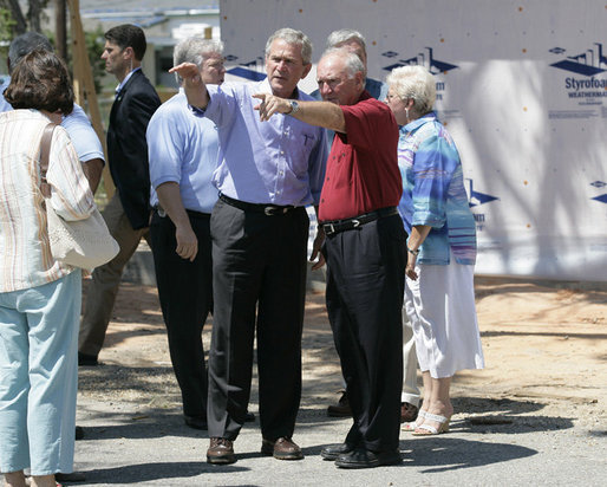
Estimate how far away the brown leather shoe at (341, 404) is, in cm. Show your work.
Edge pixels: (344, 390), (344, 417)
Physical size parallel to the image plane ≈ 16.5 cm
Size in the image = 417 - 390 = 27 px
Focal length ≈ 2200 px
Depth = focal length × physical size / size in the image = 2200 × 16.5 / 27 = 1344.4 cm
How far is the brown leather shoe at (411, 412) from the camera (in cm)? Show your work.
Edge pixels: (406, 402), (406, 422)
Physical size parallel to the image plane ≈ 11.9 cm
Size in the image = 422 - 402 = 20 px
Depth = focal length × physical size / size in the image = 2200 × 11.9 / 20 = 1309.0 cm
